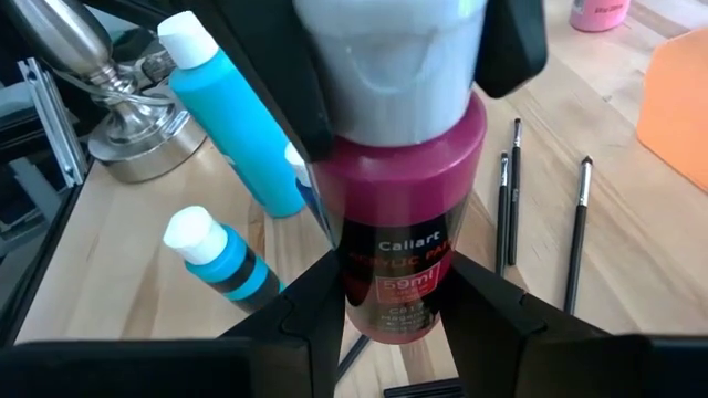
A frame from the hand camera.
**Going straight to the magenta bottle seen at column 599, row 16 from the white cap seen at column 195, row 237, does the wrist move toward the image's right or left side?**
right

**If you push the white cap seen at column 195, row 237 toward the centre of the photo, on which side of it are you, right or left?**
left

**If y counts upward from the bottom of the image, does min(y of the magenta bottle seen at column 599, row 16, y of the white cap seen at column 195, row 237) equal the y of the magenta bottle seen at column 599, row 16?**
no

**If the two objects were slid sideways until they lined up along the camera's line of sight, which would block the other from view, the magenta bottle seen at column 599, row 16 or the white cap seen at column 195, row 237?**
the white cap

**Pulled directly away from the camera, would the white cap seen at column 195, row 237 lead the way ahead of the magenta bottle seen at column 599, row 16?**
no

